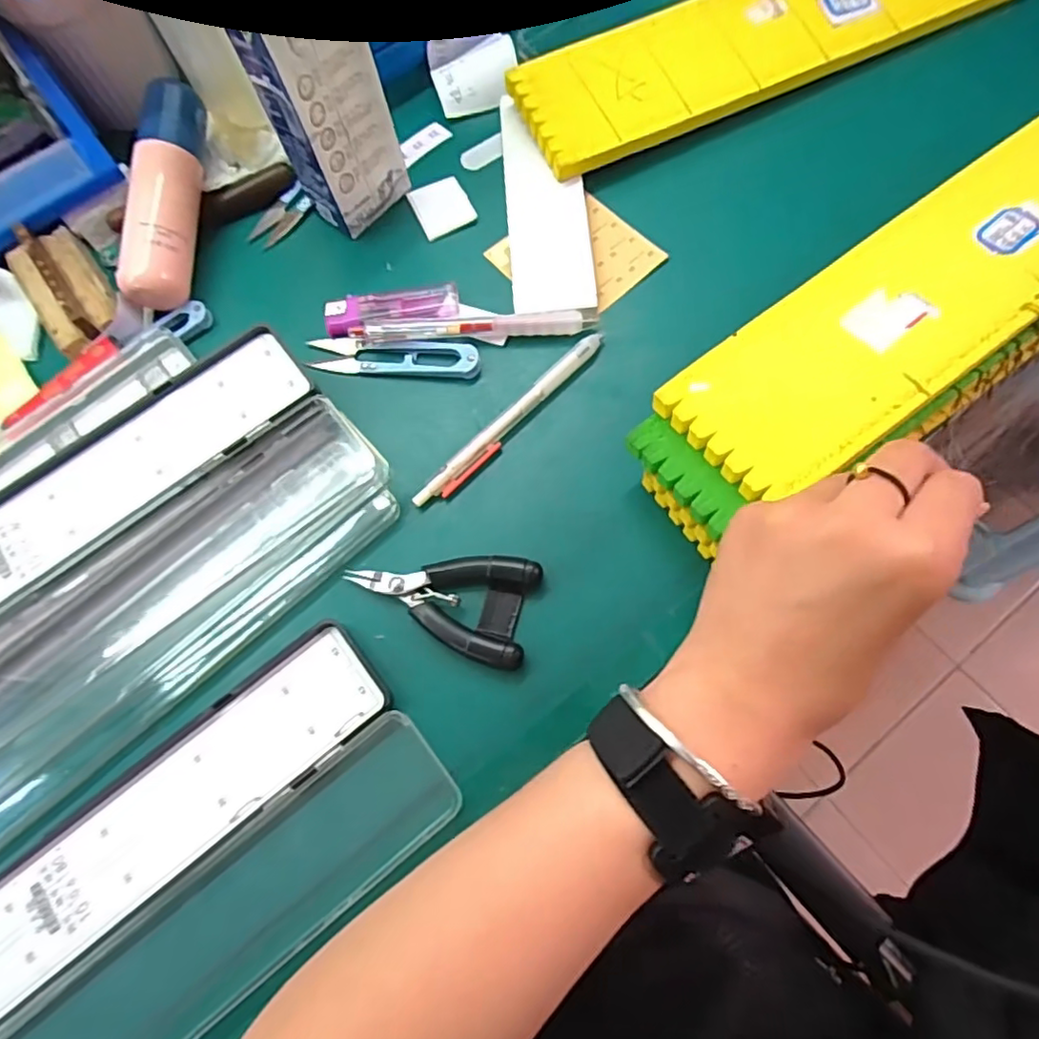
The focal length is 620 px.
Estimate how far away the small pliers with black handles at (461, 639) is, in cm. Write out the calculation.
Edges: (344, 573), (519, 616)
Real size across the line of sight ≈ 9.0 cm
Size in pixels = √((519 - 344)² + (616 - 573)²) = 180 px
Depth = focal length · real size / size in pixels = 620 · 9.0 / 180 = 31.0 cm
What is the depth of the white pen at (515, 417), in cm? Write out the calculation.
Edges: (418, 508), (601, 334)
Real size across the line of sight ≈ 14.0 cm
Size in pixels = √((601 - 418)² + (508 - 334)²) = 253 px
Depth = focal length · real size / size in pixels = 620 · 14.0 / 253 = 34.3 cm
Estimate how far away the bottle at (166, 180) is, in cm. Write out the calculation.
Edges: (178, 81), (150, 311)
Real size across the line of sight ≈ 14.0 cm
Size in pixels = √((178 - 150)² + (311 - 81)²) = 232 px
Depth = focal length · real size / size in pixels = 620 · 14.0 / 232 = 37.4 cm
